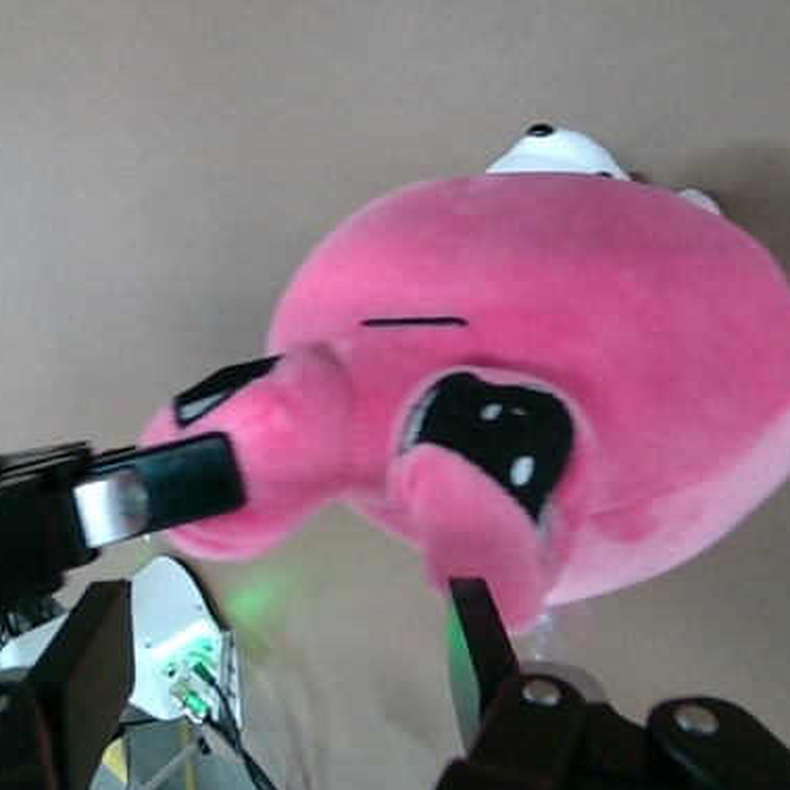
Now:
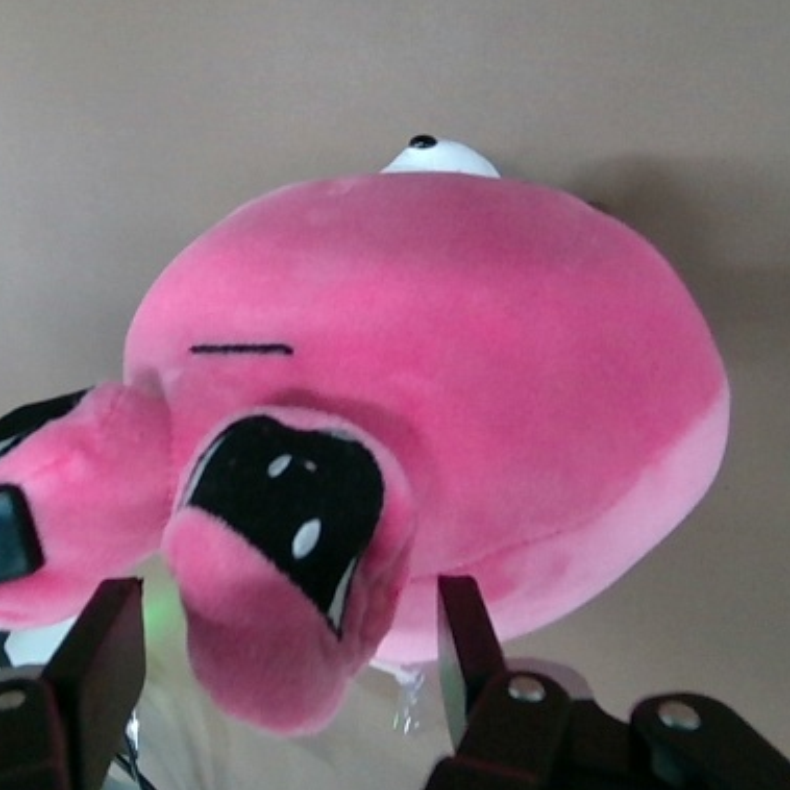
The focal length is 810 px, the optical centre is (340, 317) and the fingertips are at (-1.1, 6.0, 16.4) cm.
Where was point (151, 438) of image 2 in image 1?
[338, 398]
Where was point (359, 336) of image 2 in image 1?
[527, 310]
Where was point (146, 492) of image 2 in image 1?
[334, 444]
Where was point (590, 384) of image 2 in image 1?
[723, 354]
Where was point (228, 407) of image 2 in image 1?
[411, 370]
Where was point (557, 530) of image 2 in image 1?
[697, 478]
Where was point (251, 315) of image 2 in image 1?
[424, 292]
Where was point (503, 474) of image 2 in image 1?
[656, 428]
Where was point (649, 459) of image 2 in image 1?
[770, 419]
